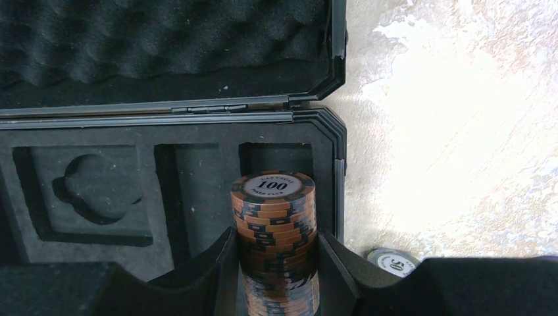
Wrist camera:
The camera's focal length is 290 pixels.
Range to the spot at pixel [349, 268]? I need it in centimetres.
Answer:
8.4 cm
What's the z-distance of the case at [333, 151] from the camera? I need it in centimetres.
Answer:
15.0 cm
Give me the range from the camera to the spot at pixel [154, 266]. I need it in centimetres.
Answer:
18.9 cm
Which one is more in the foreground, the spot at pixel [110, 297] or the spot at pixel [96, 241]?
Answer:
the spot at pixel [110, 297]
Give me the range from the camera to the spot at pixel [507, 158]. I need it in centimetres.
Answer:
18.5 cm
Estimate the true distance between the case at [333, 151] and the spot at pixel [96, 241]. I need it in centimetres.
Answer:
17.2 cm
